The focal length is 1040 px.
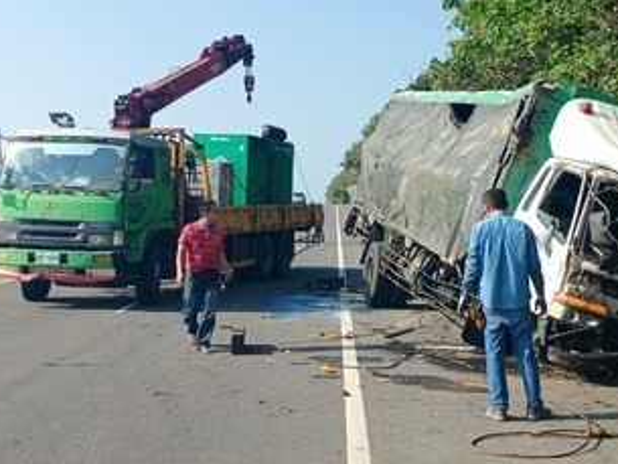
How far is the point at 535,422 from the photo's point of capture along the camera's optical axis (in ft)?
28.0

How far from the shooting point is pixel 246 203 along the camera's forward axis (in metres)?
22.0

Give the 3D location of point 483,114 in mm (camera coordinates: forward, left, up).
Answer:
(13523, -2277, 1535)

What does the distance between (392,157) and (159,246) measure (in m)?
4.24

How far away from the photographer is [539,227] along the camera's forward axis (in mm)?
10534

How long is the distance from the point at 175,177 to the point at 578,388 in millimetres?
9813

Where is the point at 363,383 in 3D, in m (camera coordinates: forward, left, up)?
(10.39, -0.54, -1.50)

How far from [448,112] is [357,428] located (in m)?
7.73

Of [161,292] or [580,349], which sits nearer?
[580,349]

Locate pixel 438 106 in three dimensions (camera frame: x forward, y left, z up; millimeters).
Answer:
(15905, -1991, 1928)

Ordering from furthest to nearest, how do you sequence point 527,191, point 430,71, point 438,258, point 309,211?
point 430,71 > point 309,211 > point 438,258 > point 527,191

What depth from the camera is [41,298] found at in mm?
18213

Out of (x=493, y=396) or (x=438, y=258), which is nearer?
(x=493, y=396)

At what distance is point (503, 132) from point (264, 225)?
10429 mm

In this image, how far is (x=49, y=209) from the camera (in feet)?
53.7

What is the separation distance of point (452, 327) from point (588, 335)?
17.7ft

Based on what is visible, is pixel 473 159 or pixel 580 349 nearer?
pixel 580 349

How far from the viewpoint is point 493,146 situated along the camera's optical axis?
479 inches

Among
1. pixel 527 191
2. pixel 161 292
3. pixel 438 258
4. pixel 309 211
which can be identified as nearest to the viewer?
pixel 527 191

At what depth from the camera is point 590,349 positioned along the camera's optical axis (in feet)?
32.5

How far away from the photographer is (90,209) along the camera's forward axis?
640 inches

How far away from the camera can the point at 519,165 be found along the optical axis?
38.5ft

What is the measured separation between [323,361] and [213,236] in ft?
6.95
